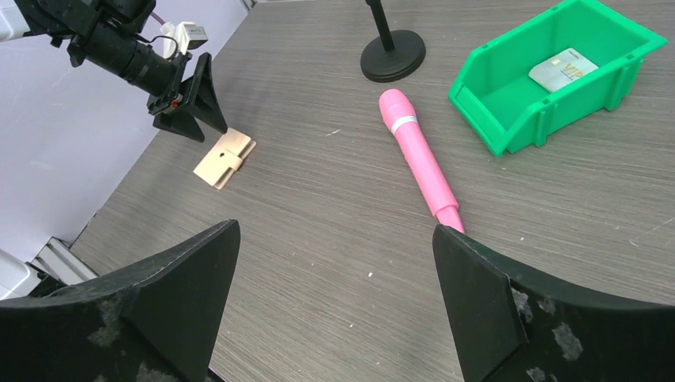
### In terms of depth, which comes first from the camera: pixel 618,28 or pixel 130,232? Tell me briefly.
Closer: pixel 618,28

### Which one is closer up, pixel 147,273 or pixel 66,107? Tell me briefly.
Pixel 147,273.

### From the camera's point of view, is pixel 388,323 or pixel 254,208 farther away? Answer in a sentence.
Pixel 254,208, it's more distant.

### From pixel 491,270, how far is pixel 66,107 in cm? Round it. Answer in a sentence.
It comes to 82cm.

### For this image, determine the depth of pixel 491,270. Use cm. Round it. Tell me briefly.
Roughly 9cm from the viewpoint.

